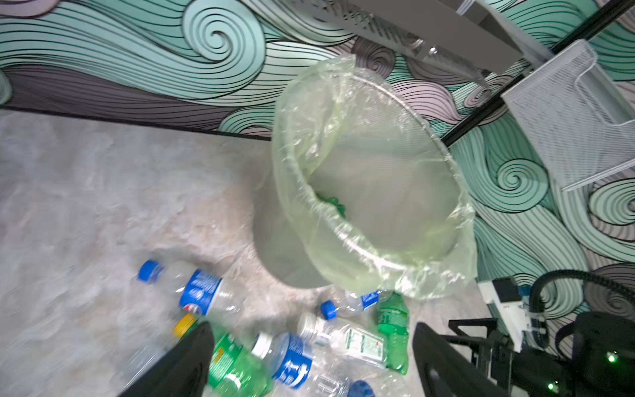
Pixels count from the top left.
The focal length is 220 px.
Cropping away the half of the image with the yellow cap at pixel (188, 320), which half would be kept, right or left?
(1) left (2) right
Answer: (2)
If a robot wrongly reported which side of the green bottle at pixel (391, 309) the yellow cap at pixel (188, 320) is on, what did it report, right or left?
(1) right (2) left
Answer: (1)
